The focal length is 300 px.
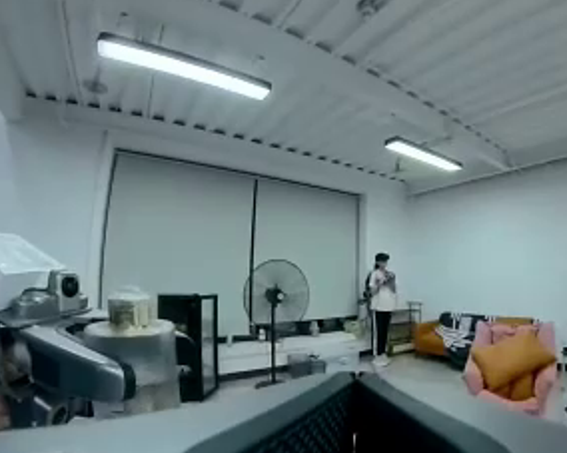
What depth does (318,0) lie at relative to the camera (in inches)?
66.29

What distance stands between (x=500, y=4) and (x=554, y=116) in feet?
5.982

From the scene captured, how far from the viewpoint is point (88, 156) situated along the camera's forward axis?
3.359 meters

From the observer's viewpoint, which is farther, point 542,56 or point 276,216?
point 276,216

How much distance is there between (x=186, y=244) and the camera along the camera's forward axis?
151.73 inches

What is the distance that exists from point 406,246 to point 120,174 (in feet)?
14.998

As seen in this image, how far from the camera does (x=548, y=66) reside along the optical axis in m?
1.680

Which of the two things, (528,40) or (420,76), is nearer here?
(528,40)

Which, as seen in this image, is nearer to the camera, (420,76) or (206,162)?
(420,76)

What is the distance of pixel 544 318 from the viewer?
9.138 ft

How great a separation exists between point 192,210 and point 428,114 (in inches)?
117.76

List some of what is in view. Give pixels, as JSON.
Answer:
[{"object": "jar", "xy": [130, 318]}]

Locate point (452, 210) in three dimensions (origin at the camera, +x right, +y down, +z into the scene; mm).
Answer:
(2684, -278, 4342)

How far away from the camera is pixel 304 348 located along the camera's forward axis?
4.056 m

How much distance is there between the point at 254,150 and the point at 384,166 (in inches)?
79.72

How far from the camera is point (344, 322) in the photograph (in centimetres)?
469.5

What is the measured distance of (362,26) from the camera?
180.0 cm

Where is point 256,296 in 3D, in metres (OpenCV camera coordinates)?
(-0.308, 0.762, 3.330)
